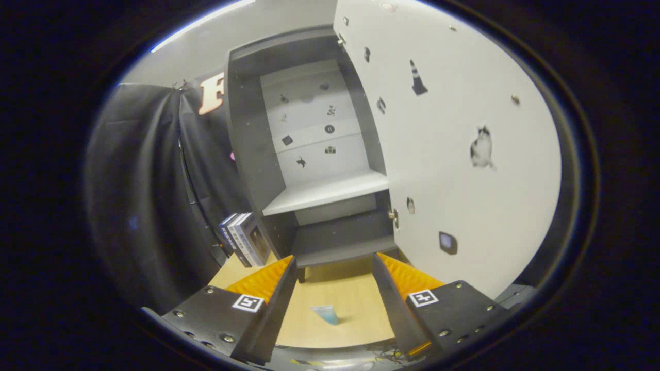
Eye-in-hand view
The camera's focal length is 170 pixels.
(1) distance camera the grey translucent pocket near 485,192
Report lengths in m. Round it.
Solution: I can't see the grey translucent pocket here.
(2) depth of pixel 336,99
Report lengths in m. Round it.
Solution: It's roughly 0.60 m from the lens.
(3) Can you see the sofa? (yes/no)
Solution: no
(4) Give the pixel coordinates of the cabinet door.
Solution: 464,134
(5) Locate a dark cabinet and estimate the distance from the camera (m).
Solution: 247,139, 0.42 m
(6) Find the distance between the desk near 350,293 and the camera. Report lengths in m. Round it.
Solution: Somewhere near 0.41 m.
